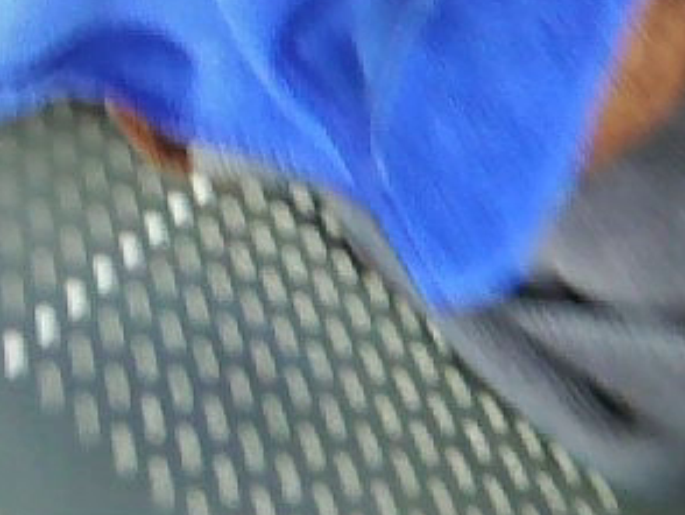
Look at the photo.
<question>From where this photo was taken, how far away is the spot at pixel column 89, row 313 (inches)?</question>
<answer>The spot at pixel column 89, row 313 sits about 10.4 in away.</answer>
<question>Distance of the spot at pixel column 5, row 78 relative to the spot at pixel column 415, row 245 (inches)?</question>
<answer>3.8 in or so.</answer>
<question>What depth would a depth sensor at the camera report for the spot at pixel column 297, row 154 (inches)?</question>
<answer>10.5 in, roughly.</answer>
